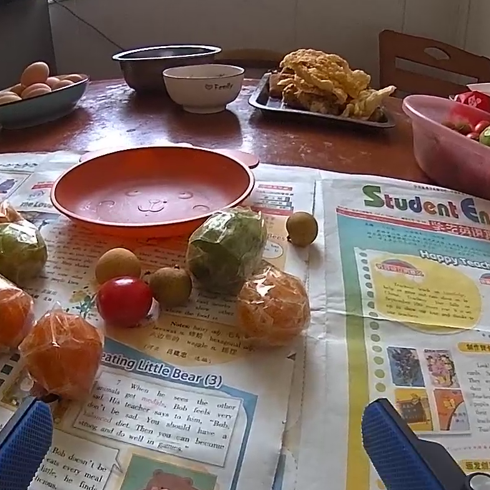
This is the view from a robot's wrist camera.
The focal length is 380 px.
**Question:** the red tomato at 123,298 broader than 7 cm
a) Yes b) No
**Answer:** b

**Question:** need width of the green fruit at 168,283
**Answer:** 2.3 cm

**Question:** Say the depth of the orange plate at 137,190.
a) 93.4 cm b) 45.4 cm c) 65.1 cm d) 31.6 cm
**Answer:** d

